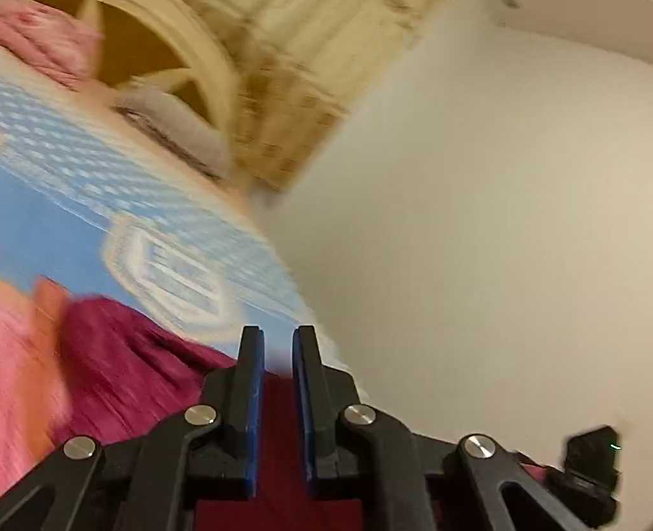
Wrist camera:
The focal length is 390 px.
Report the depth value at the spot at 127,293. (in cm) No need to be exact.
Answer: 57 cm.
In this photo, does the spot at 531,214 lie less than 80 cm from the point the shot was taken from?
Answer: No
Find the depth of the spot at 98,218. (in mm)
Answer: Roughly 671 mm.
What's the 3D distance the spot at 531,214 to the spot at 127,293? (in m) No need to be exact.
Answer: Close to 1.84 m.
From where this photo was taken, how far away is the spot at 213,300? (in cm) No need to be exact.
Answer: The spot at 213,300 sits about 81 cm away.
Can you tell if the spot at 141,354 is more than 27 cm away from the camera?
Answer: Yes
